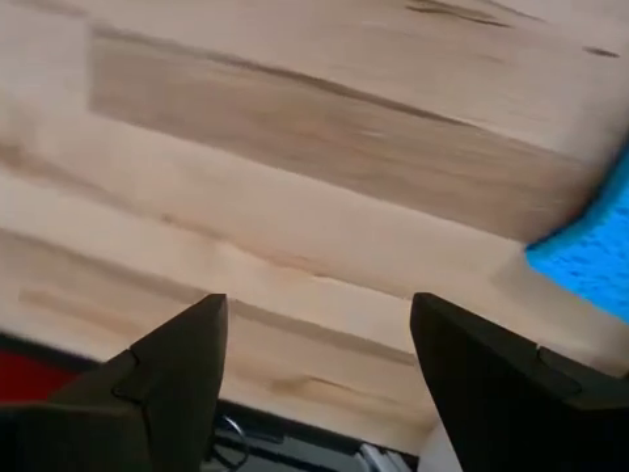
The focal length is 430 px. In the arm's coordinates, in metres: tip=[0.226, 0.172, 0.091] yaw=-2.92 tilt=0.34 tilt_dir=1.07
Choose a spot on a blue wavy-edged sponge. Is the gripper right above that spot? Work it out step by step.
Blue wavy-edged sponge: at (620, 257)
Going straight down, the gripper lands at: (360, 157)
Error right in the image ≈ 0.111 m
Error up in the image ≈ -0.028 m
Image right, in the arm's axes = (cos(yaw), sin(yaw)) = (cos(-2.92), sin(-2.92)) = (-0.976, -0.220)
Image up, in the arm's axes = (-sin(yaw), cos(yaw)) = (0.220, -0.976)
Move = error right * image right + error up * image up = 0.111 * (-0.976, -0.220) + (-0.028) * (0.220, -0.976) = (-0.114, 0.003) m
Goal = tip + move = (0.226, 0.172) + (-0.114, 0.003) = (0.112, 0.175) m
Length of the move = sqrt((-0.114)^2 + 0.003^2) = 0.114 m
Lined up (within 0.02 m)? 0.114 >= 0.02, so no
